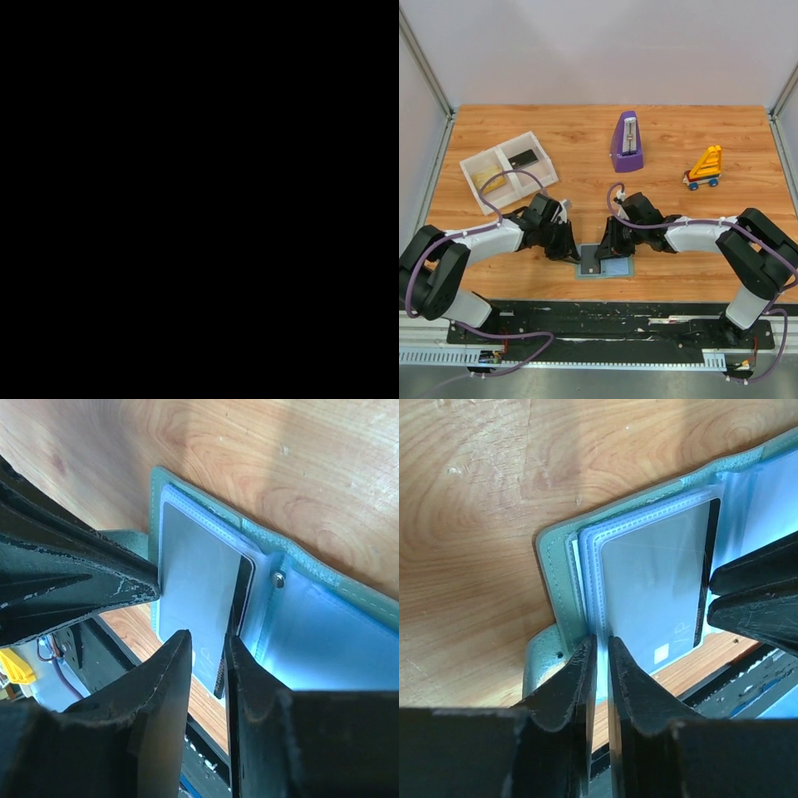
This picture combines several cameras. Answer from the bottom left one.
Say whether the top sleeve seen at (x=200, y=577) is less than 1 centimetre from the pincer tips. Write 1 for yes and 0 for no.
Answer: 0
